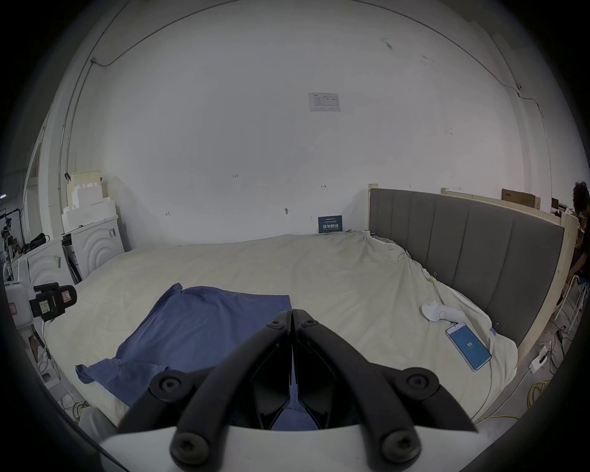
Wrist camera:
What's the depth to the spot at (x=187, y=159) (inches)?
The spot at (x=187, y=159) sits about 42.2 inches away.
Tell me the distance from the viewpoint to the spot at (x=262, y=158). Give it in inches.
I'd estimate 43.6 inches.
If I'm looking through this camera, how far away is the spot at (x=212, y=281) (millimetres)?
Depth: 645 millimetres.
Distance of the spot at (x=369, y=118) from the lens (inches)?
Estimated at 40.8 inches.
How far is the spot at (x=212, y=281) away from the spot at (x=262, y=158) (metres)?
Just about 0.862 metres.
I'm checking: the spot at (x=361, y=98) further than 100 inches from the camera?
No
